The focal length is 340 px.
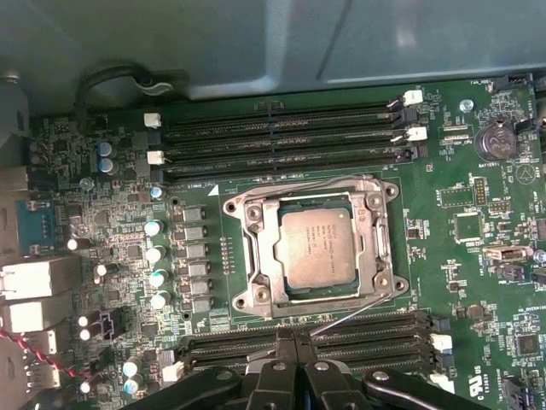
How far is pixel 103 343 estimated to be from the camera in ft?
0.630

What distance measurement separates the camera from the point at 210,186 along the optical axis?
19.6 centimetres

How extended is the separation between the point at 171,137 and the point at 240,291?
0.097 metres

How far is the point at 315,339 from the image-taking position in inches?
7.55

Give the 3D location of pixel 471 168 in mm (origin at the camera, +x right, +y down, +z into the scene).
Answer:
(119, -24, 202)

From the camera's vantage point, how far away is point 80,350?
19.1 cm

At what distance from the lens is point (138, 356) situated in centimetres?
19.3

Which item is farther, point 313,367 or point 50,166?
point 50,166

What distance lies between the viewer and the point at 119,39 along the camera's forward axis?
0.134 meters

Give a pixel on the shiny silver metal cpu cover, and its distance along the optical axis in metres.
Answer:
(313, 248), 0.189 metres

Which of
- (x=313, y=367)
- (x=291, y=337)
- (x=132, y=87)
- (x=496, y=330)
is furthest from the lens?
(x=496, y=330)

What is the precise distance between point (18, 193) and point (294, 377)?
171 millimetres

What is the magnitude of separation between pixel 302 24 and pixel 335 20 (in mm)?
13

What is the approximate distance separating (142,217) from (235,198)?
2.15 inches

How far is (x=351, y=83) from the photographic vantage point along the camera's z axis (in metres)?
0.196

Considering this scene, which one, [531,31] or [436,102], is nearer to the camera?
[531,31]

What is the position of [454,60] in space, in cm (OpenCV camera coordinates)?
(9.8, -8.0, 18.0)

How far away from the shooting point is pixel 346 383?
99mm
